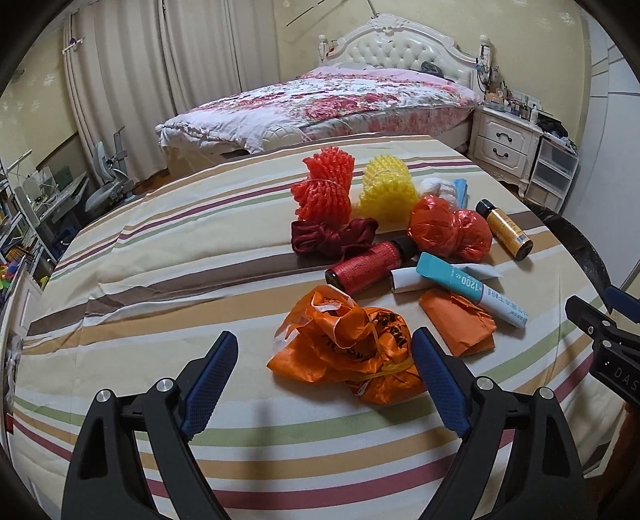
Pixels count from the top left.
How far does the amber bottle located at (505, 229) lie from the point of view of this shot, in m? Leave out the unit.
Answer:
0.179
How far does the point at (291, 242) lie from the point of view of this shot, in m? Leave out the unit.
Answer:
0.200
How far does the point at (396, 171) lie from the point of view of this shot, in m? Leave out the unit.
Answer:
0.204
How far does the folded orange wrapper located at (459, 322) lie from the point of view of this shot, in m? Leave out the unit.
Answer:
0.135
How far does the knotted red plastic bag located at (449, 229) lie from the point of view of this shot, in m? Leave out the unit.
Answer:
0.164
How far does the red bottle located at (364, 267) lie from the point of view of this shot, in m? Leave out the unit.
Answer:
0.161
